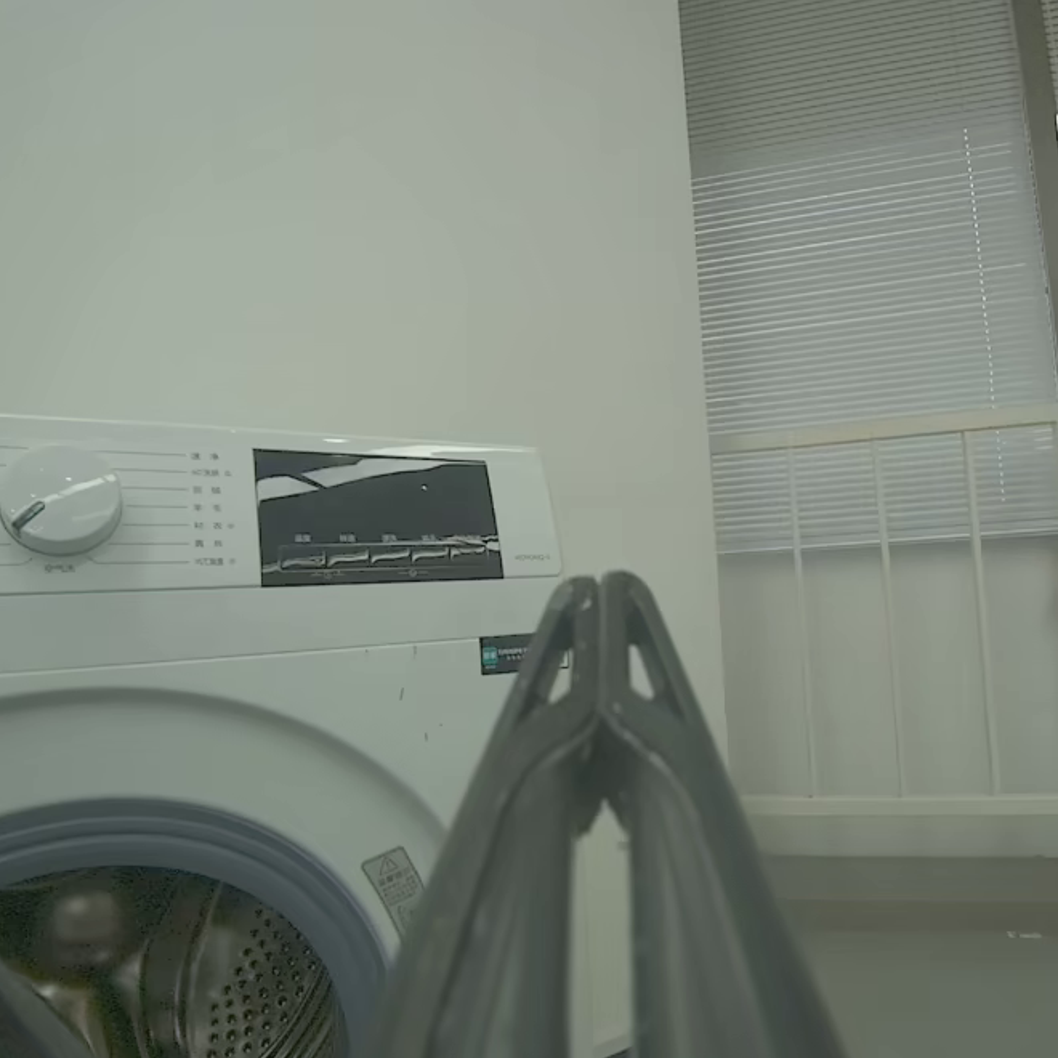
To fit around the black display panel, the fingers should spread eight centimetres.
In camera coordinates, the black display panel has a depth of forty-nine centimetres.
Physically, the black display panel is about fourteen centimetres in length.
